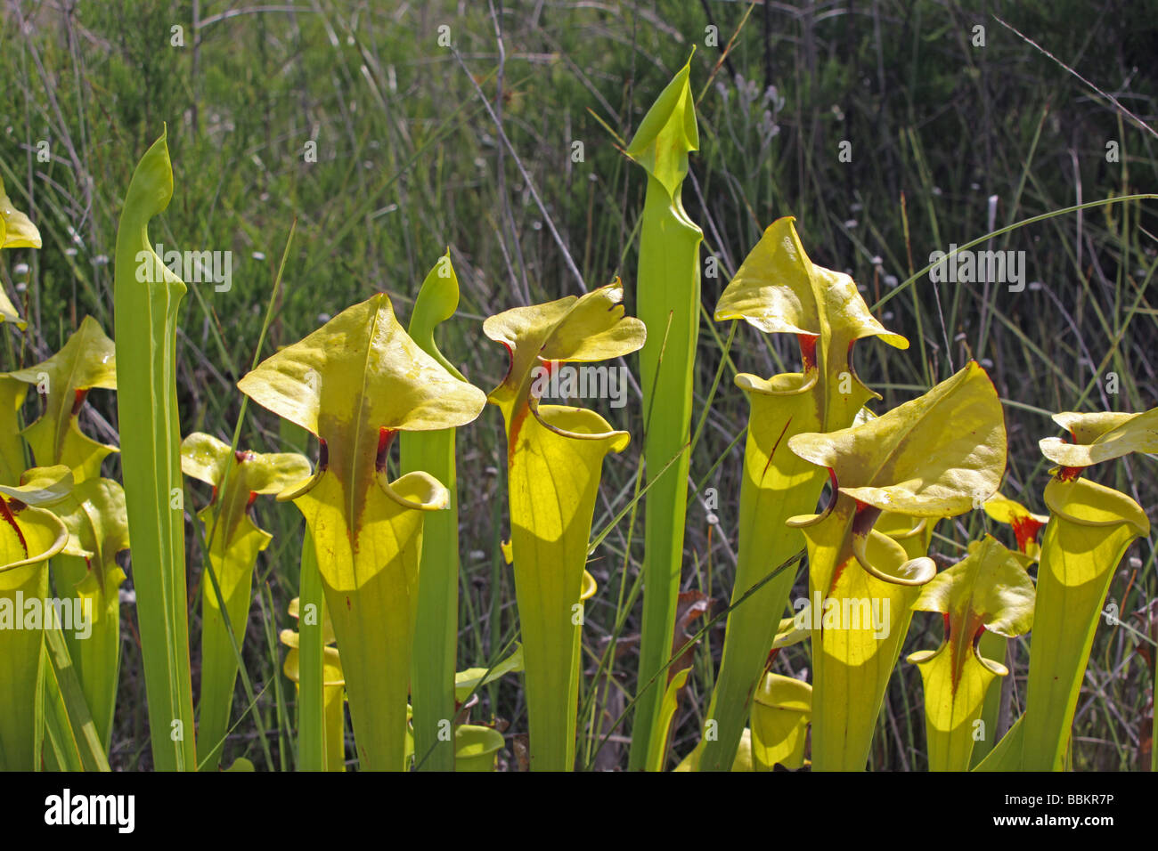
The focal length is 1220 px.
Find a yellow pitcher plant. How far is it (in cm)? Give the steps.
Pixel: (556, 492)
Edge pixels: (545, 766), (566, 297)
Apparent size = √((566 − 545)² + (766 − 297)²) = 469 px
Real size ≈ 30.2 cm
Distance from the camera = focal length × real size / apparent size = 1220 × 30.2 / 469 = 78.6 cm
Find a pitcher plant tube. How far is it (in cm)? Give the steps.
Pixel: (667, 376)
Edge pixels: (644, 765), (690, 64)
Apparent size = √((690 − 644)² + (765 − 64)²) = 703 px
Real size ≈ 45.7 cm
Distance from the camera = focal length × real size / apparent size = 1220 × 45.7 / 703 = 79.3 cm
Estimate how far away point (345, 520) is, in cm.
71.5
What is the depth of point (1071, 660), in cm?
76.8
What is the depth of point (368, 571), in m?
0.726
